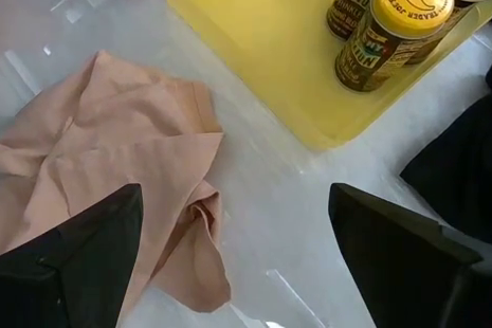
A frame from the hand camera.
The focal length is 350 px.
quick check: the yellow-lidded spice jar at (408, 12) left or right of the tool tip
right
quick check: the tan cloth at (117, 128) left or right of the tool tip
left
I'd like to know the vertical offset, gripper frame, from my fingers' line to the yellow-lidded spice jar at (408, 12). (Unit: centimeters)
up: 5.5 cm
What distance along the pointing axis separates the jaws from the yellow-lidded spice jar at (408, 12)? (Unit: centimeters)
13.8 cm
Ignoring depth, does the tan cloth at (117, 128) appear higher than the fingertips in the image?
yes
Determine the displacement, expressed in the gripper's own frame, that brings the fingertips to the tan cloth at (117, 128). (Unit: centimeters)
left: 8.9 cm, down: 4.1 cm, forward: 19.1 cm
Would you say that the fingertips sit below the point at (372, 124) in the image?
yes
